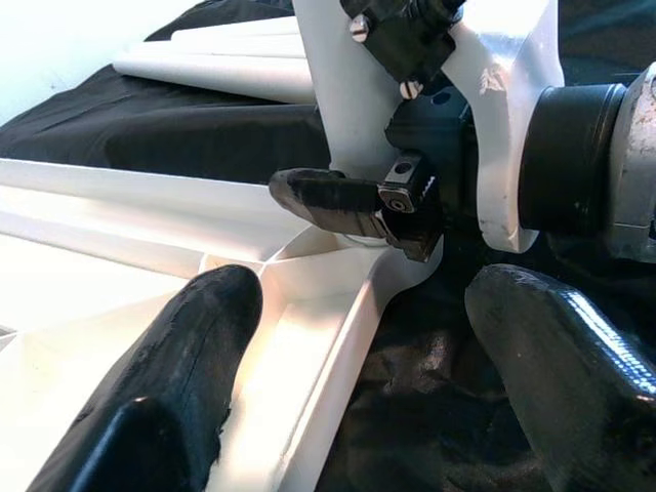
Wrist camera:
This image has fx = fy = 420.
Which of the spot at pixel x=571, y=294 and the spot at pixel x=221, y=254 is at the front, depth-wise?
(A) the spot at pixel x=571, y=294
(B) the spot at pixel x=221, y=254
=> (A)
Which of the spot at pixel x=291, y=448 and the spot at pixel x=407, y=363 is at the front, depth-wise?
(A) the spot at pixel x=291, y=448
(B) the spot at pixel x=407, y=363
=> (A)
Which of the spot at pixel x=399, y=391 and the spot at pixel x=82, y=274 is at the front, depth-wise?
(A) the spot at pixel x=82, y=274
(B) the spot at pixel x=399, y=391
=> (B)
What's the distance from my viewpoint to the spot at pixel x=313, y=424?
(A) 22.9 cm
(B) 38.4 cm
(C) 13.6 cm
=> (C)
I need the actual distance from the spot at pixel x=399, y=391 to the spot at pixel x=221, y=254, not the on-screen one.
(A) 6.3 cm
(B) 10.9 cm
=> (B)
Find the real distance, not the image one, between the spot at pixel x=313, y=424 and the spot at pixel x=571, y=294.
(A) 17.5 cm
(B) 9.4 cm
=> (B)
